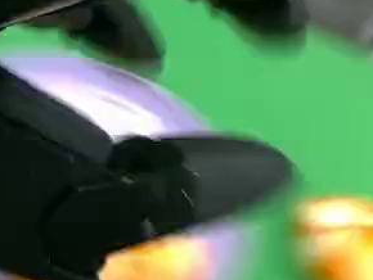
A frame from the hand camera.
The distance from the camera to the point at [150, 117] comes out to 14.6 inches.
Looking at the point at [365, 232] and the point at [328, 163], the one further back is the point at [328, 163].
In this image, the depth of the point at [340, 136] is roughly 19.2 inches.
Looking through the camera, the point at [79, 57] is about 15.7 inches away.
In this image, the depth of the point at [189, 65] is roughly 18.1 inches.
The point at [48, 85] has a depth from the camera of 13.5 inches.
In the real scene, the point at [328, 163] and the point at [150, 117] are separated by 6.9 inches, point to point.
